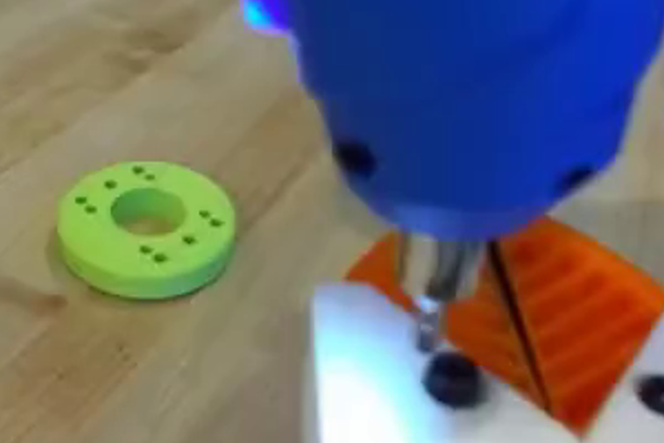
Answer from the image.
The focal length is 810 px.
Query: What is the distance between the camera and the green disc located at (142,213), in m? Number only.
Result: 0.420
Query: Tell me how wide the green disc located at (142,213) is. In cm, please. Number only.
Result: 8.5
